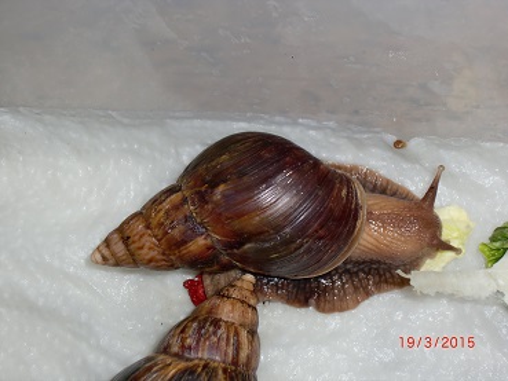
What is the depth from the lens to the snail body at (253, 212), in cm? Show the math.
Opposite edges: (92, 259), (458, 250)
Physical span across the line of sight ≈ 13.1 cm
Apparent span = sqrt((458 - 92)^2 + (259 - 250)^2) = 366 px
Focal length ≈ 1090 px
Depth = focal length * physical span / apparent span = 1090 * 13.1 / 366 = 39.0 cm
